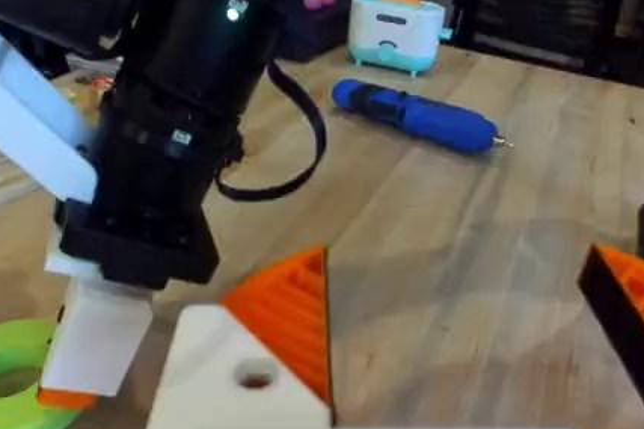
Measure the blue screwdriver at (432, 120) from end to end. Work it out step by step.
Physical size ≈ 22.1 cm
Edge pixels: (334, 87), (508, 146)
Size in the image = √((508 - 334)² + (146 - 87)²) = 184 px
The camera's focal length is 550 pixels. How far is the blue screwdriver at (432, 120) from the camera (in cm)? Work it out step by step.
Depth = focal length · physical size / size in the image = 550 · 22.1 / 184 = 66.1 cm
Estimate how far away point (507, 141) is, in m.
0.652
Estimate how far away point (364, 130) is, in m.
0.650
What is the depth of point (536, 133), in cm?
68.2
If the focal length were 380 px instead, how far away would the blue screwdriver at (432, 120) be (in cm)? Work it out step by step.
Depth = focal length · physical size / size in the image = 380 · 22.1 / 184 = 45.6 cm
